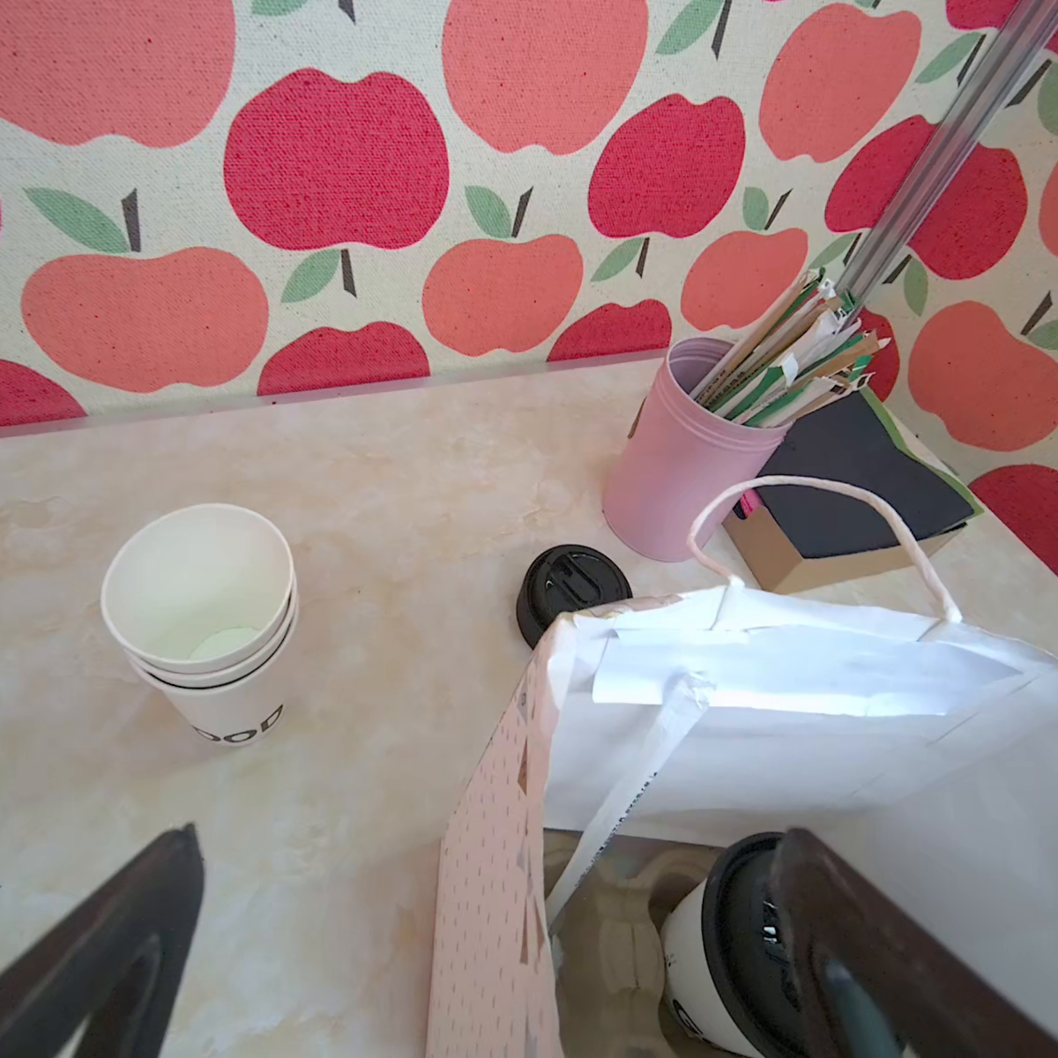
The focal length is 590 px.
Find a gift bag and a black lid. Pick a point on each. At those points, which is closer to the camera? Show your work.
Gift bag: at (988, 769), depth: about 24.5 cm
Black lid: at (571, 578), depth: about 46.3 cm
Comparison: 24.5 < 46.3
Closer: gift bag
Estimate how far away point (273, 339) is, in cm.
57.5
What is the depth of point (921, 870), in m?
0.277
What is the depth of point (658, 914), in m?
0.345
